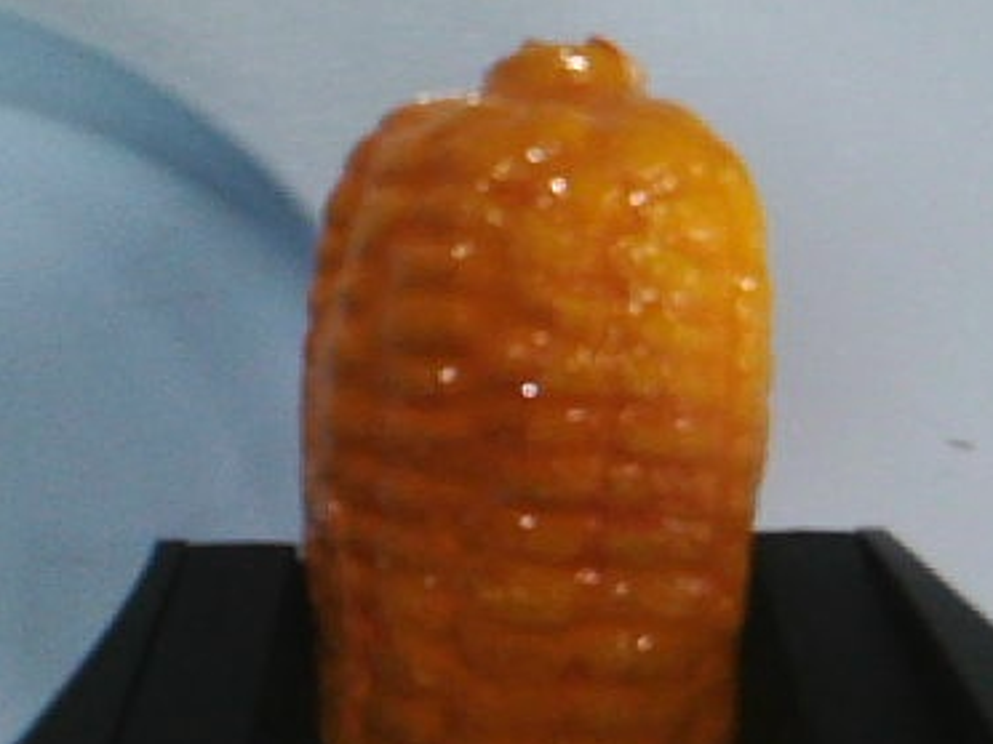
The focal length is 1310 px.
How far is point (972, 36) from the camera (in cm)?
22.0
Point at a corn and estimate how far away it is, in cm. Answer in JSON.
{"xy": [543, 297], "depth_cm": 9.7}
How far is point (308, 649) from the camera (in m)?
0.105
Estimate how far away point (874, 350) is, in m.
0.211
